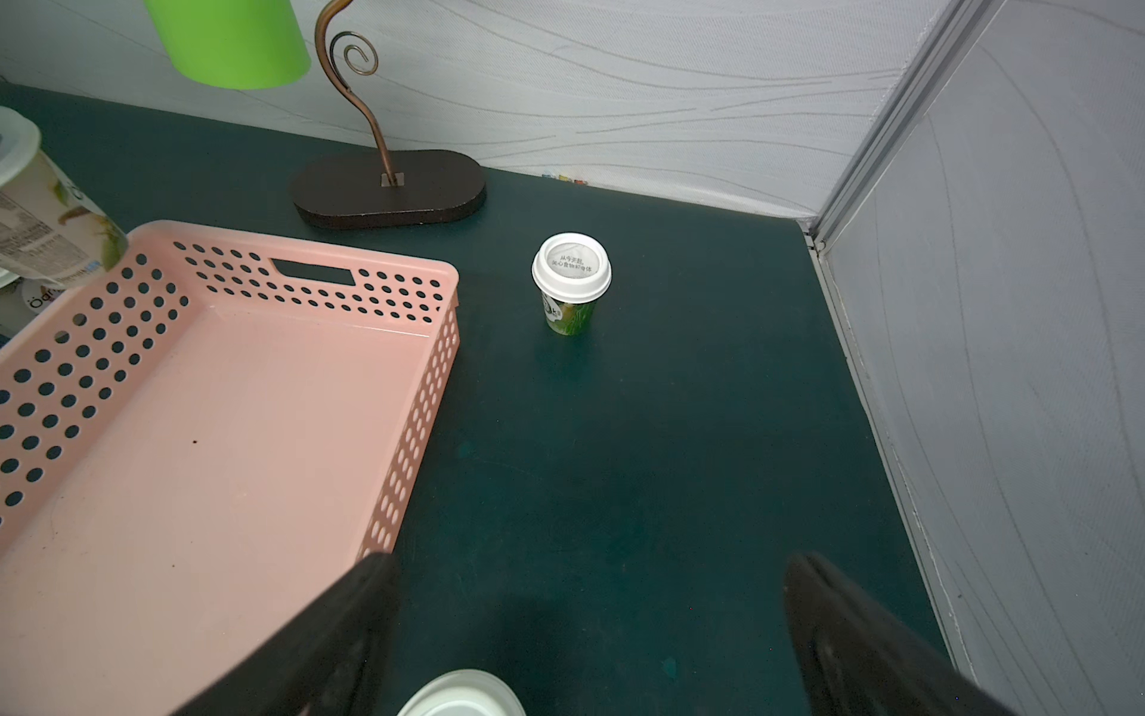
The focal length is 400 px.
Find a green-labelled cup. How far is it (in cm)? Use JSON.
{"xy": [570, 262], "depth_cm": 37.9}
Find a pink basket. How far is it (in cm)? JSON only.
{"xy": [220, 396], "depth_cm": 33.4}
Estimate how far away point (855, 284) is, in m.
0.526
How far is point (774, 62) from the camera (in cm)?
46.0
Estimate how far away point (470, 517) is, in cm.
30.9
